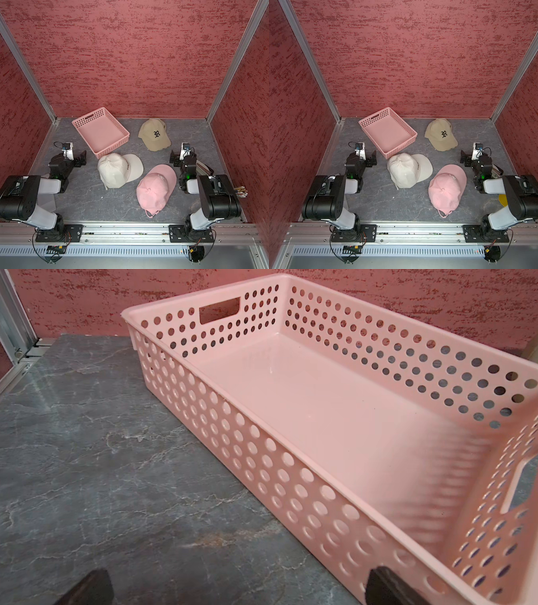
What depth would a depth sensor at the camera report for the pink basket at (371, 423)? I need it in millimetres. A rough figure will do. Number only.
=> 304
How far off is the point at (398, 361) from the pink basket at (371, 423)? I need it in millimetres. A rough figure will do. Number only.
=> 88
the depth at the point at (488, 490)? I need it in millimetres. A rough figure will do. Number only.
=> 235
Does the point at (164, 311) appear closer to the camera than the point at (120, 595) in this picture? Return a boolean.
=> false
